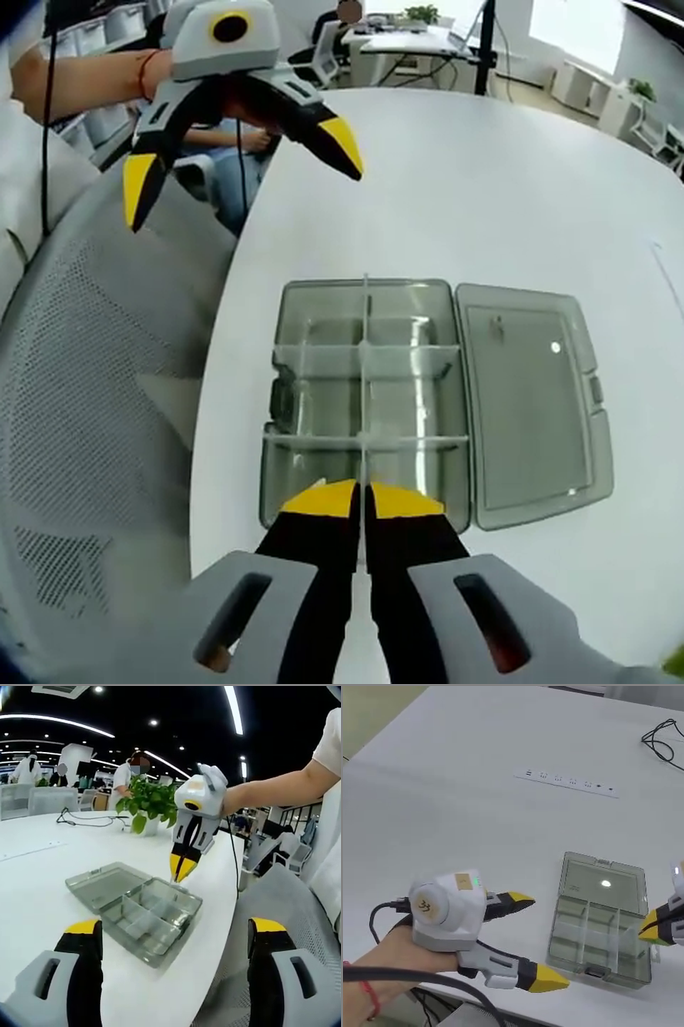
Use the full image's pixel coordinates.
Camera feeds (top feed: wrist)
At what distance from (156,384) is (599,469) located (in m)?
0.358

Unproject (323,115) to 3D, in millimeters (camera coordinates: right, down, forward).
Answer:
(-15, -149, 157)

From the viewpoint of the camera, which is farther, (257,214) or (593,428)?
(257,214)

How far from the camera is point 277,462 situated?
6.77 inches

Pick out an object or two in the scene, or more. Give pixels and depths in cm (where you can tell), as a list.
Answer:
- clear divider [362,374]
- mesh chair [78,414]
- box [335,406]: 21.0 cm

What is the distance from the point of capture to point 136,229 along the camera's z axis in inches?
4.84

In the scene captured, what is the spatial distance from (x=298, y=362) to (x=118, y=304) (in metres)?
0.171

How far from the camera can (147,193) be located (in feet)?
0.407

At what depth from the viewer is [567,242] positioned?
0.844 ft

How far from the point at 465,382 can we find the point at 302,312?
123 millimetres

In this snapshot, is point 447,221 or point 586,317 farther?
point 447,221

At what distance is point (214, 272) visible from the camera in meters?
0.282

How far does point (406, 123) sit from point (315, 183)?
0.748 ft

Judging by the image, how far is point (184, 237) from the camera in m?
0.250

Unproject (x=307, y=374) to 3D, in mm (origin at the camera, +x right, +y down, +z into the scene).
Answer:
(-25, 23, 215)

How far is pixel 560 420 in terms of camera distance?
16.3cm

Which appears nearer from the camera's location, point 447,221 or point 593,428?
point 593,428

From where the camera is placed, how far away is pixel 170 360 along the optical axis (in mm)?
243
